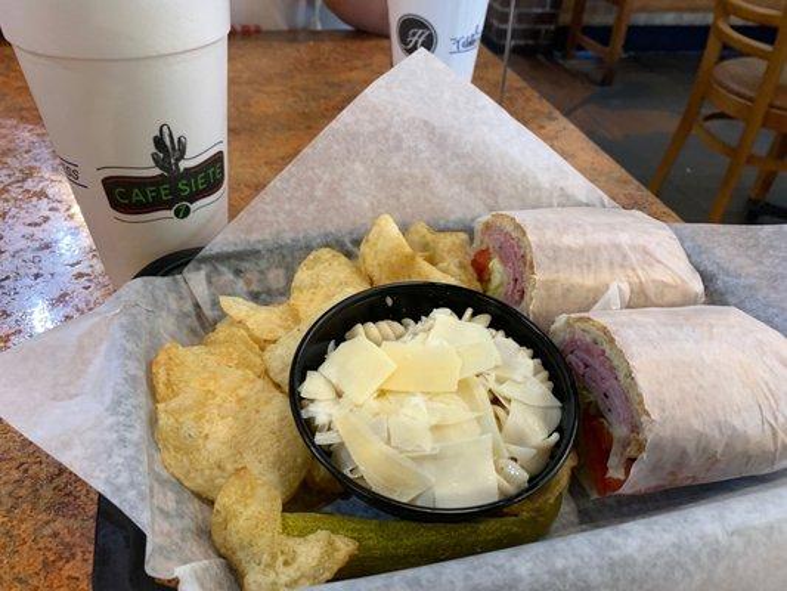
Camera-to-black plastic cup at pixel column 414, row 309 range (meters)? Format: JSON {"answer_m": 0.401}
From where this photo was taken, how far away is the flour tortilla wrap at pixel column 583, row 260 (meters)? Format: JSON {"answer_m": 0.412}
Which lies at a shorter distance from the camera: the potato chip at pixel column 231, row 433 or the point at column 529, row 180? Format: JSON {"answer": "potato chip at pixel column 231, row 433"}
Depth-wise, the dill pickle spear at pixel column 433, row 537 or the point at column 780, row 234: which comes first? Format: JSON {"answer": "dill pickle spear at pixel column 433, row 537"}
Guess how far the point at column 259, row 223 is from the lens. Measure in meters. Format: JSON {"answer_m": 0.433}
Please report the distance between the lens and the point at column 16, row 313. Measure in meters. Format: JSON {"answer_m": 0.415}
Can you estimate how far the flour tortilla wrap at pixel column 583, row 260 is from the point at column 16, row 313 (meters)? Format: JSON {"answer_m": 0.229}
